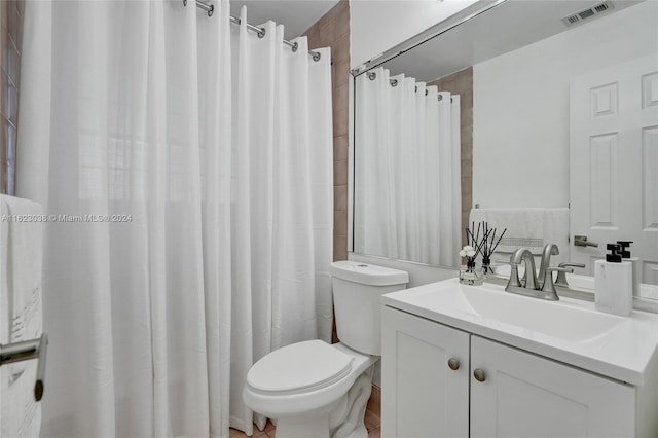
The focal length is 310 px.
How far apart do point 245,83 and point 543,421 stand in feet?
5.48

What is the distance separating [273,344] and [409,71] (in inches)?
61.3

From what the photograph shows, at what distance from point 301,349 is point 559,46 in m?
1.54

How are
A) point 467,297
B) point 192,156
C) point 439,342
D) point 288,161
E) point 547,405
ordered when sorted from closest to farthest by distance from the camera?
1. point 547,405
2. point 439,342
3. point 467,297
4. point 192,156
5. point 288,161

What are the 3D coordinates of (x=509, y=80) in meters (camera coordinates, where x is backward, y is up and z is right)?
(-1.16, 0.51, 0.67)

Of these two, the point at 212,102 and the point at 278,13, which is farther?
the point at 278,13

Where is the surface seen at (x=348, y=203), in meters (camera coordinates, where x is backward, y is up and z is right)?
(-1.87, 0.10, 0.11)

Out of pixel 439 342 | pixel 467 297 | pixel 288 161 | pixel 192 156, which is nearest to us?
pixel 439 342

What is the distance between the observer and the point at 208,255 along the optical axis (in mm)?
1455

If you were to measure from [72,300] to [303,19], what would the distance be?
1969 mm

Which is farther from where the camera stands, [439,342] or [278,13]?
[278,13]

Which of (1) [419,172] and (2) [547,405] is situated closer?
(2) [547,405]

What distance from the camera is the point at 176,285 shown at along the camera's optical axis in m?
1.42

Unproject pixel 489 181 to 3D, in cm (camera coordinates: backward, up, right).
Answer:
(-123, 15, 63)

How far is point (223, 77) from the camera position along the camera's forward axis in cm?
149

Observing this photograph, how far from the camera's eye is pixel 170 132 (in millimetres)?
1401

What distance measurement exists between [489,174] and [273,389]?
116 centimetres

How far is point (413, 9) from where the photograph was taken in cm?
146

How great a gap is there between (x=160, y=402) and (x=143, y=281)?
52cm

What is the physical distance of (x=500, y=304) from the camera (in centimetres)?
105

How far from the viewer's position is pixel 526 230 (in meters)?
1.12

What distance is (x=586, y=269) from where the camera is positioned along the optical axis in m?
1.00

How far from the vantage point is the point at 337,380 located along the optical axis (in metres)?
1.25
